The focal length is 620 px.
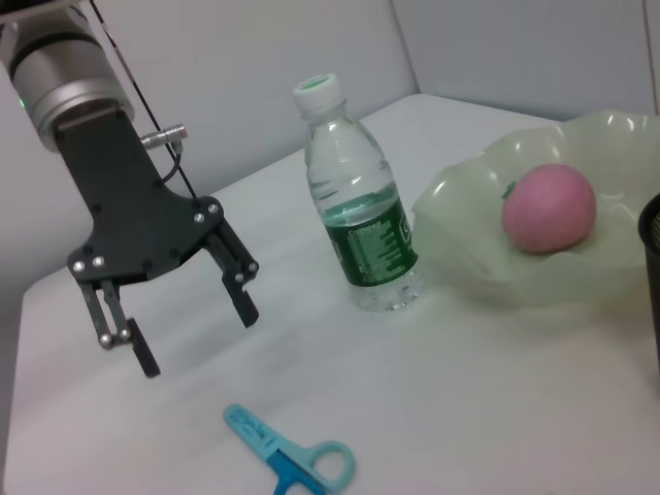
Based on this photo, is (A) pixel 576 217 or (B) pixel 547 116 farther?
(B) pixel 547 116

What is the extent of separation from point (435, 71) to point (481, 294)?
475mm

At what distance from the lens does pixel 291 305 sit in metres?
0.532

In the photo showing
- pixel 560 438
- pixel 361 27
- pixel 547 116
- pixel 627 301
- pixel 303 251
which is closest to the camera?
pixel 560 438

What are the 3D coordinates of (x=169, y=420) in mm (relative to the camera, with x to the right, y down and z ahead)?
(-121, 124, 456)

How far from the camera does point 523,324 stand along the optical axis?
41.2 cm

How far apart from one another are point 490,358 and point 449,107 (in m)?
0.487

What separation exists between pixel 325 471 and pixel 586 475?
0.141 metres

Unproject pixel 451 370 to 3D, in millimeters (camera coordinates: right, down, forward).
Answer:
(73, 77, 397)

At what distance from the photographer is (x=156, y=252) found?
0.343 meters

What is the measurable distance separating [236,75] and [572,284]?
1.913ft

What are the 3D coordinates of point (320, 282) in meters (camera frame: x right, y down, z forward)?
(-0.015, 0.029, 0.550)

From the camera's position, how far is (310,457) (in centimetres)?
37.3

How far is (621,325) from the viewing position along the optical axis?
0.381m

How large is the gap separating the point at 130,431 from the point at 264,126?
51.3 centimetres

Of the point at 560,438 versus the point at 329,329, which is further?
the point at 329,329

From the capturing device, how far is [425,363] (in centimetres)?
41.1

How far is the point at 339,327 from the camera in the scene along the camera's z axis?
0.480 m

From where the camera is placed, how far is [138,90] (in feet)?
2.621

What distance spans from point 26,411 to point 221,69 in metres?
0.483

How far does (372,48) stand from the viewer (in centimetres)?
87.5

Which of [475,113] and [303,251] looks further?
[475,113]

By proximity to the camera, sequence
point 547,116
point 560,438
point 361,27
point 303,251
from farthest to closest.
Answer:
point 361,27 → point 547,116 → point 303,251 → point 560,438
